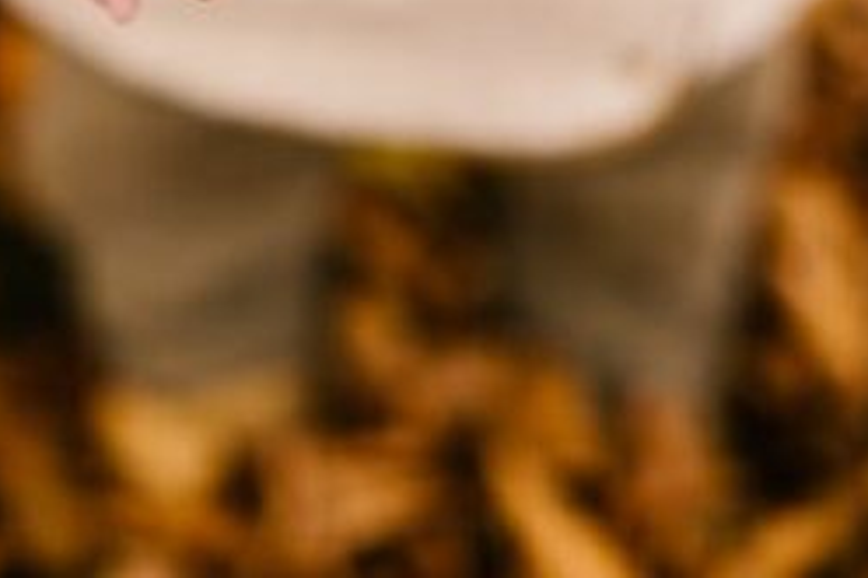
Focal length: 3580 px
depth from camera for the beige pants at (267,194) about 129.4 cm
